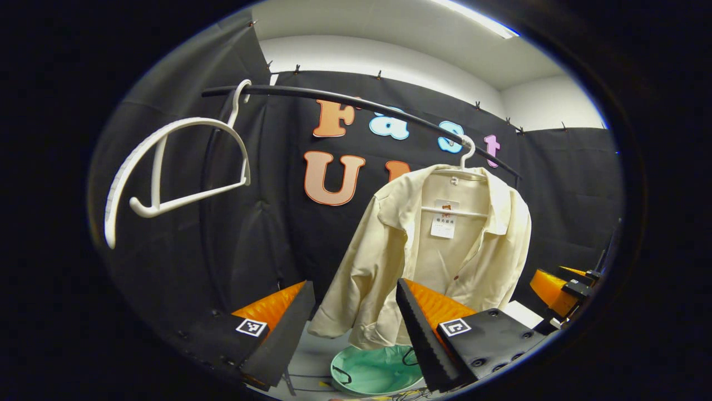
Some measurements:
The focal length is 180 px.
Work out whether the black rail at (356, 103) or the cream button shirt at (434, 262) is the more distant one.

The cream button shirt

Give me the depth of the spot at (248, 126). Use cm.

Roughly 75.3 centimetres

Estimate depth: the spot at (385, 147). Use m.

Roughly 1.002 metres

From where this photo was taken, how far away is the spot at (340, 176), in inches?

Roughly 40.0 inches

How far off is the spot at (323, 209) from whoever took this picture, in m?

Roughly 1.054 metres

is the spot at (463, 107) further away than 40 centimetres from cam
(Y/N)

Y

